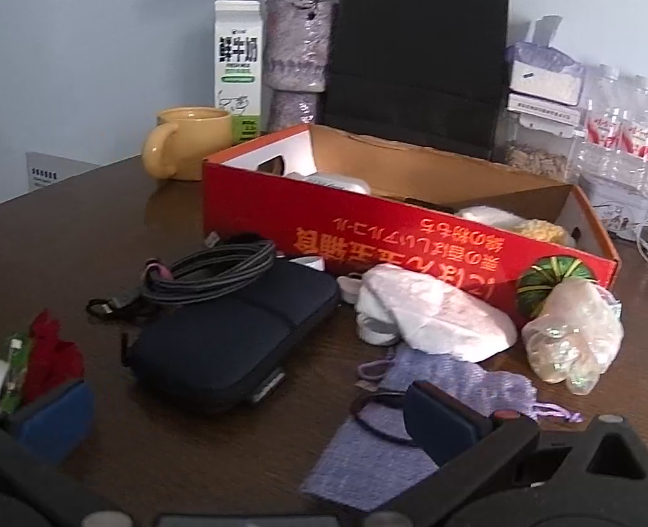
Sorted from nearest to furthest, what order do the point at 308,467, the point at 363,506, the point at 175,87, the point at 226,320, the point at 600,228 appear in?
the point at 363,506 < the point at 308,467 < the point at 226,320 < the point at 600,228 < the point at 175,87

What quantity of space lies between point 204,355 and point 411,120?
53.2 centimetres

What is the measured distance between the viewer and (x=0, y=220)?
401 mm

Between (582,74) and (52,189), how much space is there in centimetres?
67.8

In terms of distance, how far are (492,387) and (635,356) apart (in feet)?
0.539

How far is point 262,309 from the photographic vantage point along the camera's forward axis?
264 mm

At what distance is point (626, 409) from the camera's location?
25.9 centimetres

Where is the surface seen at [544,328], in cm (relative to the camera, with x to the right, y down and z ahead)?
(13.5, 3.8, 26.8)

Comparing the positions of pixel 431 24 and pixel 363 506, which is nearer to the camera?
pixel 363 506

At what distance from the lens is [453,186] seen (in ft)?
1.730

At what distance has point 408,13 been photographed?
23.91 inches

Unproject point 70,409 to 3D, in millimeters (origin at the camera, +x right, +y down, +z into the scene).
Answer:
(-61, 36, 101)

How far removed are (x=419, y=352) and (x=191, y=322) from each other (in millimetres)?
133

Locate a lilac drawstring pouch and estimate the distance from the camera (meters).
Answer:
(367, 465), 0.177 meters

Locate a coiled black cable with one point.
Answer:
[210,273]

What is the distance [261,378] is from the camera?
0.231m

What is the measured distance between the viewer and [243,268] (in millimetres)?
273

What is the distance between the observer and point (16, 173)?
125.4cm

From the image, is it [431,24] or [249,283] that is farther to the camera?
[431,24]
